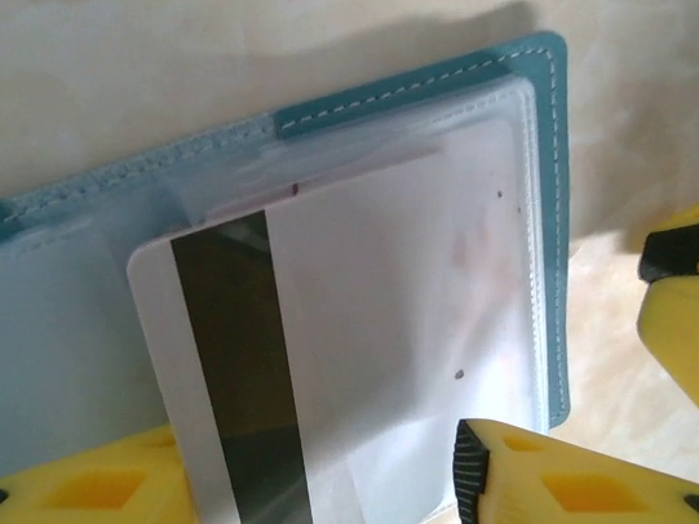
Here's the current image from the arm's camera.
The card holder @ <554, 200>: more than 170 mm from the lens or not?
Nope
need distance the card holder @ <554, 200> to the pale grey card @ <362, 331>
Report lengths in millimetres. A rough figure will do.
They're about 63 mm apart.
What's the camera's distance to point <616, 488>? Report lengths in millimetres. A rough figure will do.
I'd estimate 68 mm.
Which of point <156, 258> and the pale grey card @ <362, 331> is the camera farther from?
The pale grey card @ <362, 331> is the more distant one.
